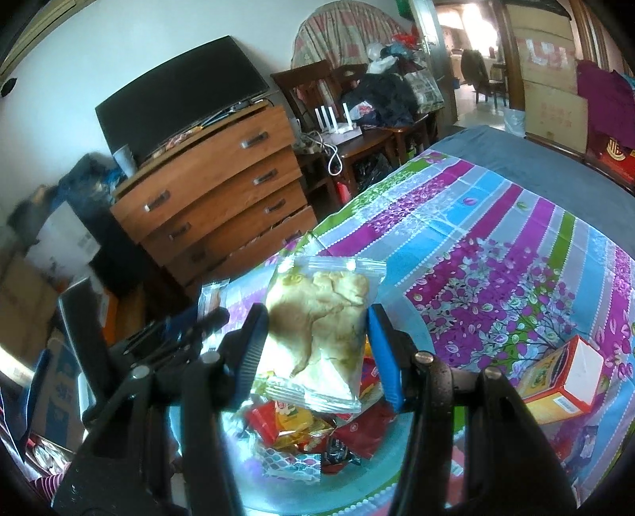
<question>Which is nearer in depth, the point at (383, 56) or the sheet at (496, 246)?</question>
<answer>Going with the sheet at (496, 246).</answer>
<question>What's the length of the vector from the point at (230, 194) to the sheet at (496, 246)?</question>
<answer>About 95.1 centimeters apart.</answer>
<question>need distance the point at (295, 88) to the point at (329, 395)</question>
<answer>It comes to 159.3 centimeters.</answer>
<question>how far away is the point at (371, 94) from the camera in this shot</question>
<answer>Looks like 133.1 centimeters.</answer>
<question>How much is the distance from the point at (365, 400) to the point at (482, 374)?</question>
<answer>They're about 20.3 centimeters apart.</answer>
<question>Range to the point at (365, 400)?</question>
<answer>Roughly 22.5 centimeters from the viewpoint.</answer>
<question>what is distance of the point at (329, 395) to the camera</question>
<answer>Close to 10.2 centimeters.</answer>
